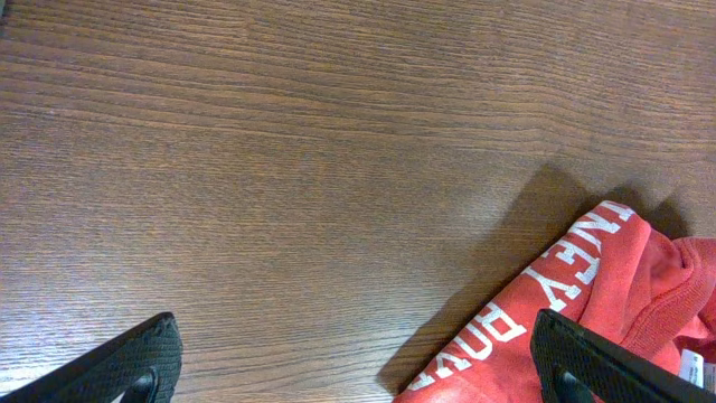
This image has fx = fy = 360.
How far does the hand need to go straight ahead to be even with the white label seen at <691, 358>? 0.104 meters along the approach axis.
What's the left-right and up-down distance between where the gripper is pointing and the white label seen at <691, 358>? Move the gripper 0.229 meters right and 0.132 meters down.
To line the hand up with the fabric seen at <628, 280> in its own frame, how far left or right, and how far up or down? The sideways and vertical offset from the gripper's axis to the fabric seen at <628, 280> is 0.170 meters right and 0.071 meters down.
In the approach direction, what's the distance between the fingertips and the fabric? Close to 0.111 meters.
